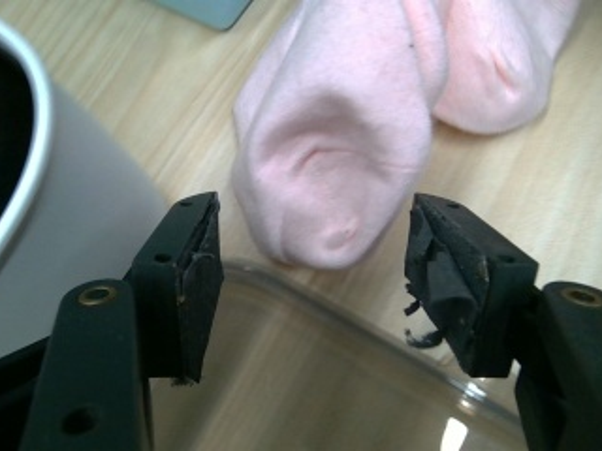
Need to know the nearer one: the point at x=138, y=151 or the point at x=147, y=320.
The point at x=147, y=320
Looking at this photo, is the point at x=12, y=126 or the point at x=335, y=333 farther from where the picture was taken?
The point at x=335, y=333
Along the viewing direction, how far away is the point at x=367, y=258?
5.6 inches
